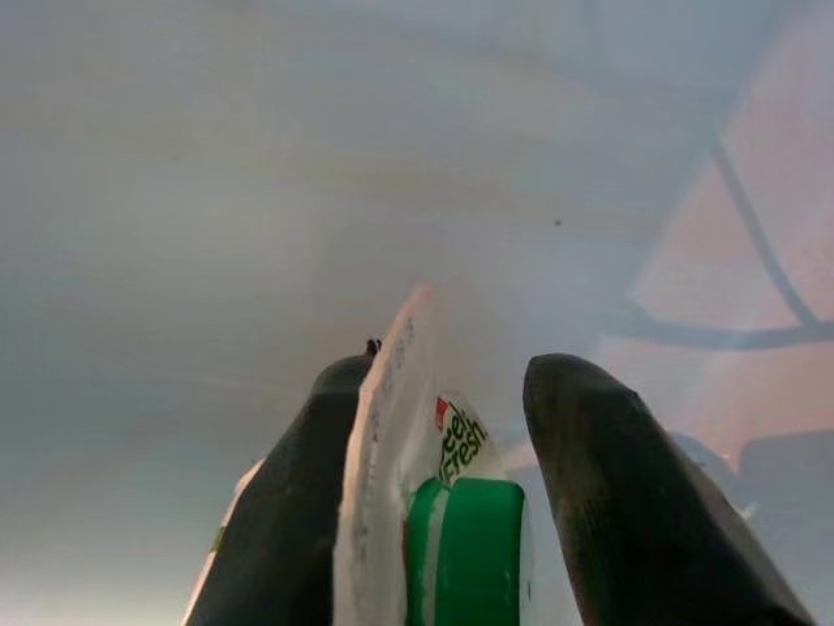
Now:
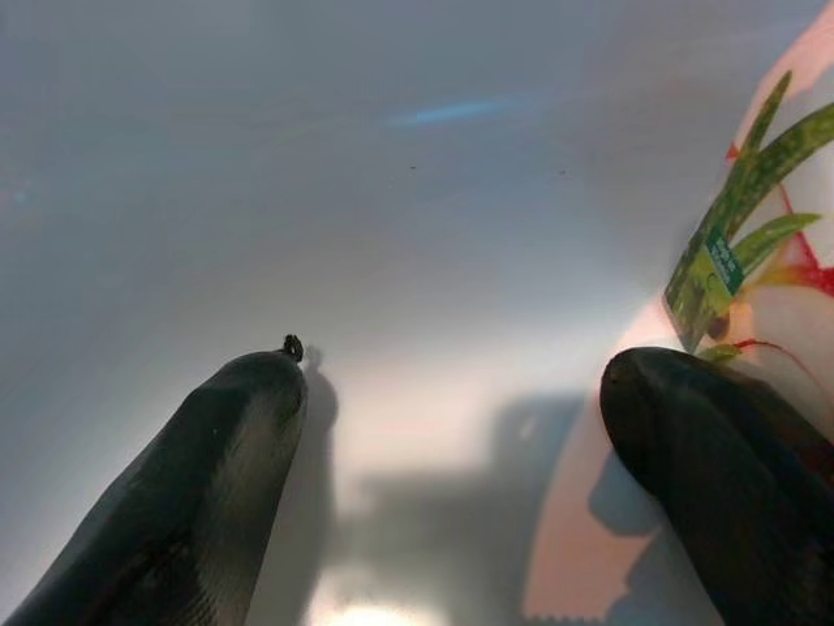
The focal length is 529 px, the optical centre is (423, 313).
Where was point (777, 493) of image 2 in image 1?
on the gripper
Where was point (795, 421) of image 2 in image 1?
on the gripper
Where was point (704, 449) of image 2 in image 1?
on the gripper
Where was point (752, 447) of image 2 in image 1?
on the gripper
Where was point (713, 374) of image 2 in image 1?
on the gripper
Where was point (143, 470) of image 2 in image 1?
on the gripper
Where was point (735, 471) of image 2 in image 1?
on the gripper
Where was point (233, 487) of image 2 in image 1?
on the gripper
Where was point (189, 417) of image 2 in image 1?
on the gripper
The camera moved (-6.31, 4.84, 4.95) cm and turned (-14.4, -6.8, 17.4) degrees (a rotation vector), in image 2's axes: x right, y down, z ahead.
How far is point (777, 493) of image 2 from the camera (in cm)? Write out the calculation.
Match in image 1: it moves with the camera, so can't triangulate
Depth by eye ~ 6.1 cm
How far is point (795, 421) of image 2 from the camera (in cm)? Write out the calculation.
Match in image 1: it moves with the camera, so can't triangulate
Depth by eye ~ 6.8 cm
